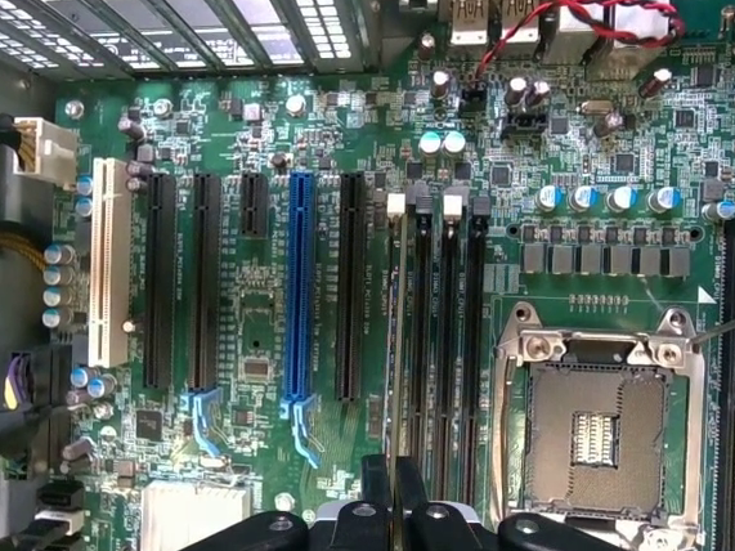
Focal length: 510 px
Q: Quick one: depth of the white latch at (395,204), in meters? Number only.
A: 0.188
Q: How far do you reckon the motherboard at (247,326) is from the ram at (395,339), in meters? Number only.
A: 0.063
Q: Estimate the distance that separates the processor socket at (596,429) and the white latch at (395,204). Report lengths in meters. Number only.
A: 0.116
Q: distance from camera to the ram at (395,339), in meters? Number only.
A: 0.199
